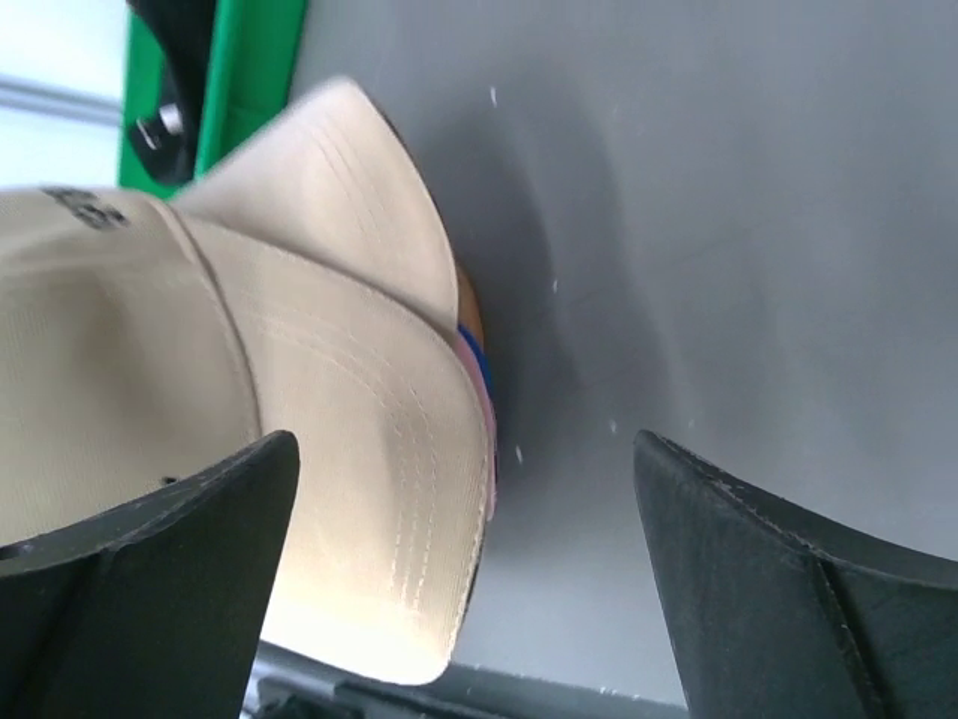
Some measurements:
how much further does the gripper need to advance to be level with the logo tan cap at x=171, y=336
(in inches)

1.8 in.

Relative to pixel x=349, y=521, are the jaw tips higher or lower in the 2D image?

Higher.

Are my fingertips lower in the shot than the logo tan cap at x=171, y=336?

Yes.

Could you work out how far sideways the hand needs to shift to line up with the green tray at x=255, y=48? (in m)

0.157 m to the left.

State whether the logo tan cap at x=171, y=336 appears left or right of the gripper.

Left.

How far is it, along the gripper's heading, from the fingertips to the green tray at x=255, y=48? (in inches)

14.4 in.

